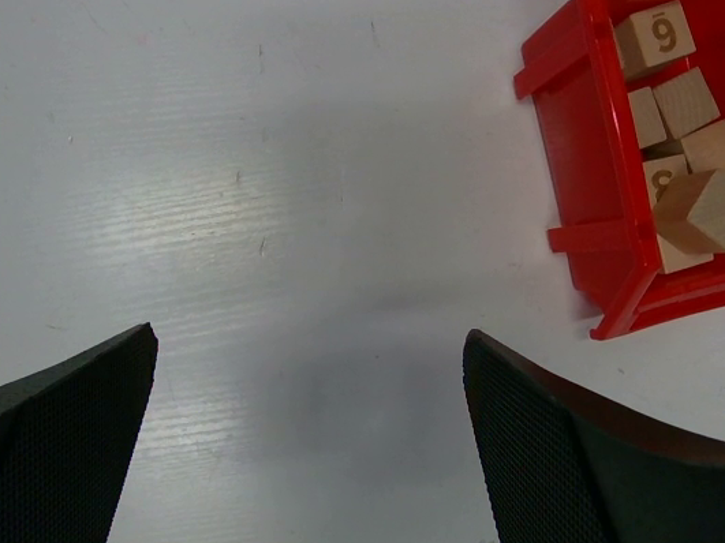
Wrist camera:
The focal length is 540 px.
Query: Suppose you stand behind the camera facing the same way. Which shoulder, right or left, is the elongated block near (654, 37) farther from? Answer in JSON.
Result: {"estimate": "left"}
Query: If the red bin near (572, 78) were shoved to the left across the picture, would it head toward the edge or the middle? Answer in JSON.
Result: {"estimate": "the middle"}
